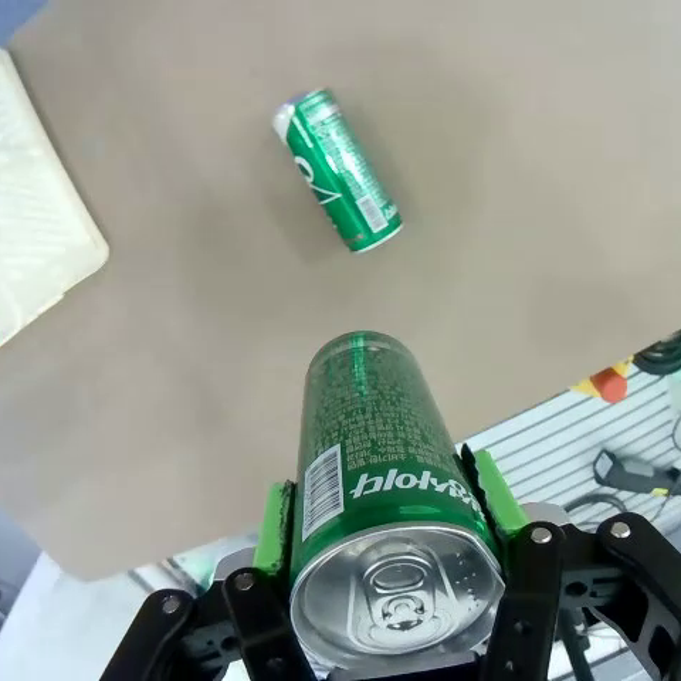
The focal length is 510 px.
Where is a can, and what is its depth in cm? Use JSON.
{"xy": [312, 126], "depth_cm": 36.1}
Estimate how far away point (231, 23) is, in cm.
35.7
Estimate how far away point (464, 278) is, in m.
0.471
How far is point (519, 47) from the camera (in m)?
0.377
